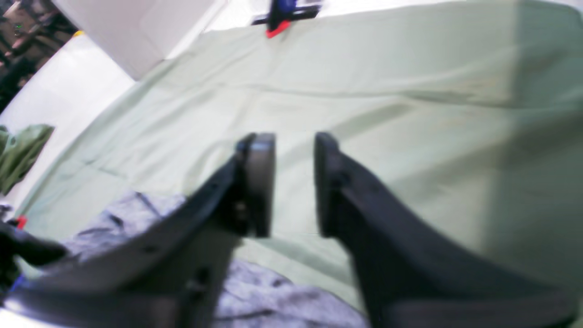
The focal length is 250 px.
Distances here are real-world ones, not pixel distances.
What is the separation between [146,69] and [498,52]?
754mm

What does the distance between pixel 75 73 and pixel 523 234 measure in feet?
4.085

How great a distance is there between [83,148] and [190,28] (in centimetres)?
42.9

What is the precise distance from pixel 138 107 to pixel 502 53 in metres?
0.673

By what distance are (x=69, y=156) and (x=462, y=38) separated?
0.787 metres

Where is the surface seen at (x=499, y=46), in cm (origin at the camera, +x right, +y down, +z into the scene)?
(27.1, -15.5, 32.3)

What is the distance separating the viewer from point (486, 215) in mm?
228

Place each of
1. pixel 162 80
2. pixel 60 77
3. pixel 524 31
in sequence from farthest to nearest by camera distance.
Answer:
pixel 60 77 → pixel 162 80 → pixel 524 31

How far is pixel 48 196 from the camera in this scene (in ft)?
1.642

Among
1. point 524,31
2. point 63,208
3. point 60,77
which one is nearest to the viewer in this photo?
point 524,31

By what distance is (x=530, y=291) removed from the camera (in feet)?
0.139

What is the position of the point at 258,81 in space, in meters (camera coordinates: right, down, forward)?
(-0.063, -0.155, 0.466)

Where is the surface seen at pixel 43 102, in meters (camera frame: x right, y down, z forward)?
(-0.832, -0.206, 0.822)

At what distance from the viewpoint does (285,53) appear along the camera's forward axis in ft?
1.585

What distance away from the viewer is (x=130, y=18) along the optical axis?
60.8 centimetres

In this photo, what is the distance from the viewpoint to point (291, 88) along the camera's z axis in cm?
42.3

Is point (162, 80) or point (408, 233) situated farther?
point (162, 80)

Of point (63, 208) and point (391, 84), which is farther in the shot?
point (63, 208)

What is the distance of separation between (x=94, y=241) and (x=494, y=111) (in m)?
0.562

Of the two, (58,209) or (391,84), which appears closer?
(391,84)

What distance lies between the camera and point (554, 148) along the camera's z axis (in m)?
0.239

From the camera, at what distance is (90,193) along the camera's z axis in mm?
453

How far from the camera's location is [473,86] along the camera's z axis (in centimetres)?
30.6
